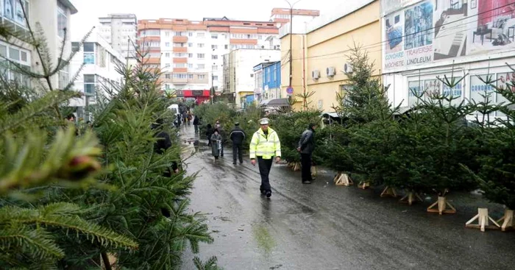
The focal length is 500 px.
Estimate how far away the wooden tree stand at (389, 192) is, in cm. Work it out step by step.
Edges: (380, 194), (397, 195)
Actual size: about 40.1 cm
Size in pixels = sqrt((397 - 380)^2 + (195 - 194)^2) = 17 px
Depth = focal length * actual size / size in pixels = 500 * 40.1 / 17 = 1179.4 cm
